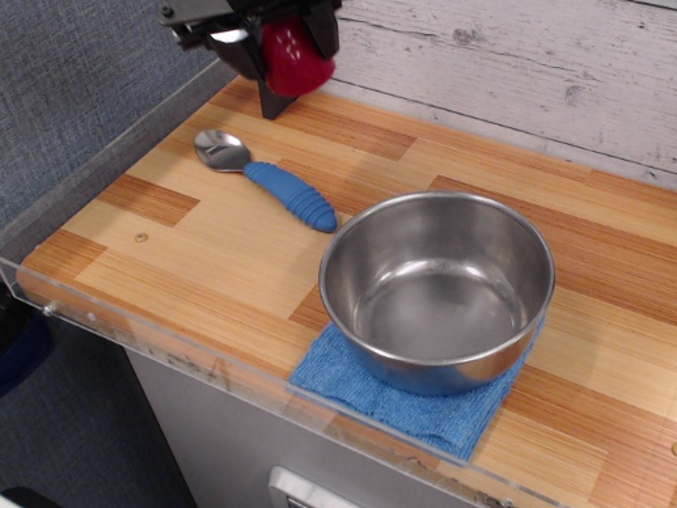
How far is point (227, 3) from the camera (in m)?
0.39
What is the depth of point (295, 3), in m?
0.41
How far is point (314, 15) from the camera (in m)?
0.41
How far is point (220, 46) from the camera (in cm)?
41.0
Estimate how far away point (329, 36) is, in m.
0.43
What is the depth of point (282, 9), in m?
0.41
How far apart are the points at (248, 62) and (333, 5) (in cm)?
6.0
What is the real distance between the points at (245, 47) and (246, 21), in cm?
1.3
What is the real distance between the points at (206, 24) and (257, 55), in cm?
3.8
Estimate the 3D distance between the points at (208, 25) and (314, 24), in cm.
5.4
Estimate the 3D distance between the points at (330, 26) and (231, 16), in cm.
5.3
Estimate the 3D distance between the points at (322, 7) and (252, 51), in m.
0.05
